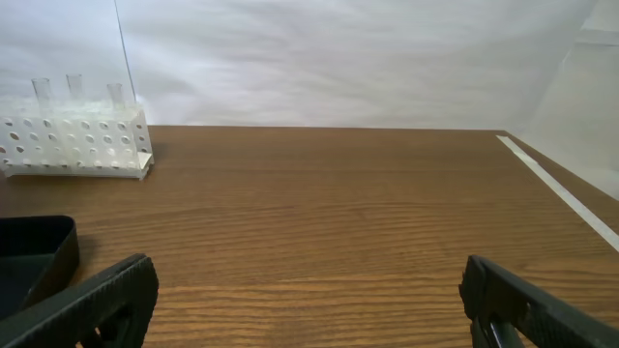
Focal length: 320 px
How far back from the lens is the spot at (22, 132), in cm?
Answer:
39.0 cm
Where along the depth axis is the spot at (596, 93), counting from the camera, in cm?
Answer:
69.2 cm
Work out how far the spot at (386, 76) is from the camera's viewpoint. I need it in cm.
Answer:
60.8 cm
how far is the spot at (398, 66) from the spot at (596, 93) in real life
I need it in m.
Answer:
0.473 m
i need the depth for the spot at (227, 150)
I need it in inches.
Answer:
20.9 in
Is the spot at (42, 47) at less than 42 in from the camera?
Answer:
Yes
